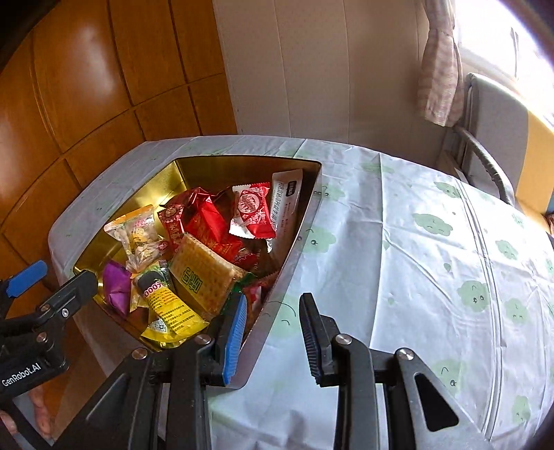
Input: Give the depth of the spot at pixel (x=436, y=196) relative to the camera. In mm, please.
Output: 280
Input: The spot at pixel (x=137, y=139) — depth? In mm, please.
Output: 747
Input: For the log: distance between the spot at pixel (x=242, y=74) and the spot at pixel (x=390, y=98)? In mm, please.
Output: 927
